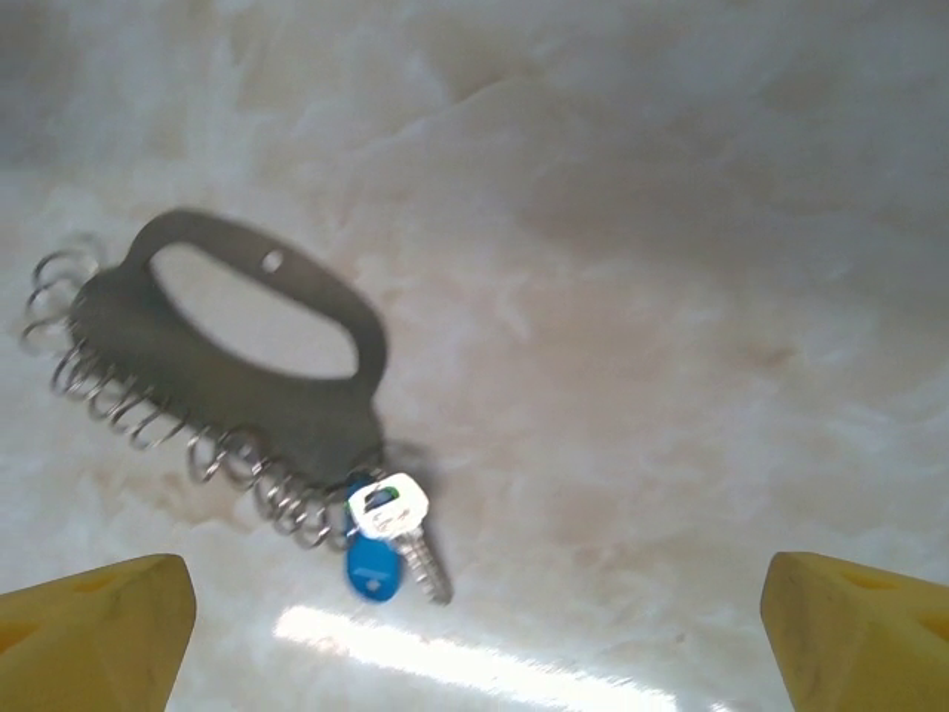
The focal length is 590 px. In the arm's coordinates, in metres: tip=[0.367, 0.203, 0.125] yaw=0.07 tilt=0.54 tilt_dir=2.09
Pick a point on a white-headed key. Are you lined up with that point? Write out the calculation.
White-headed key: at (392, 509)
Going straight down, the gripper lands at: (556, 472)
Offset right in the picture ≈ -0.058 m
Offset up in the picture ≈ -0.014 m
Picture right, in the arm's axes = (cos(yaw), sin(yaw)) = (cos(0.07), sin(0.07)) = (0.998, 0.070)
Picture up, in the arm's axes = (-sin(yaw), cos(yaw)) = (-0.070, 0.998)
Move = offset right × picture right + offset up × picture up = -0.058 × (0.998, 0.070) + (-0.014) × (-0.070, 0.998) = (-0.057, -0.018) m
Goal = tip + move = (0.367, 0.203) + (-0.057, -0.018) = (0.310, 0.185) m
Distance to move = √((-0.057)² + (-0.018)²) = 0.060 m
Lined up (within 0.02 m)? 0.060 ≥ 0.02, so no
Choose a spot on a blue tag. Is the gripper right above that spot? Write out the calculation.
Blue tag: at (372, 570)
Going straight down, the gripper lands at: (556, 472)
Offset right in the picture ≈ -0.067 m
Offset up in the picture ≈ -0.038 m
Picture right, in the arm's axes = (cos(yaw), sin(yaw)) = (cos(0.07), sin(0.07)) = (0.998, 0.070)
Picture up, in the arm's axes = (-sin(yaw), cos(yaw)) = (-0.070, 0.998)
Move = offset right × picture right + offset up × picture up = -0.067 × (0.998, 0.070) + (-0.038) × (-0.070, 0.998) = (-0.064, -0.043) m
Goal = tip + move = (0.367, 0.203) + (-0.064, -0.043) = (0.303, 0.160) m
Distance to move = √((-0.064)² + (-0.043)²) = 0.077 m
Lined up (within 0.02 m)? 0.077 ≥ 0.02, so no
